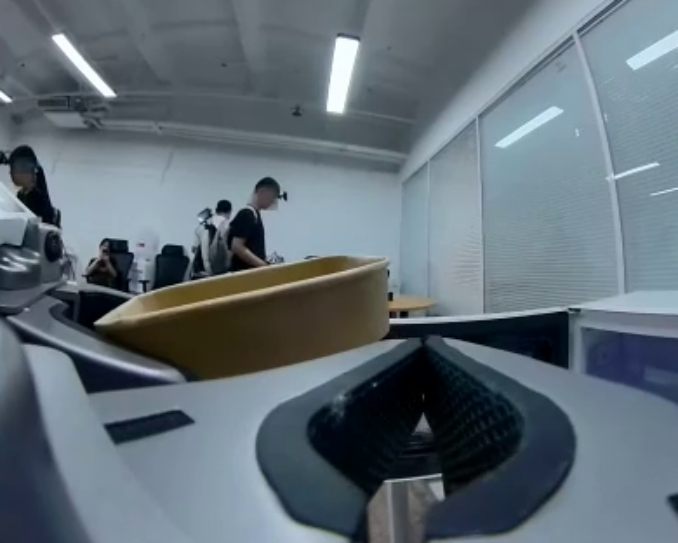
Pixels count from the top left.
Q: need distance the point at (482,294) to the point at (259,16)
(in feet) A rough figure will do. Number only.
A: 12
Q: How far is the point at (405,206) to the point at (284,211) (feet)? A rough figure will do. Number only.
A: 5
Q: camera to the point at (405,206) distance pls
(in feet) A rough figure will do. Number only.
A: 11
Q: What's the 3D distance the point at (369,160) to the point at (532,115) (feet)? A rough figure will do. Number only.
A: 9
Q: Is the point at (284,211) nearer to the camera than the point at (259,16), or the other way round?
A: point at (259,16)
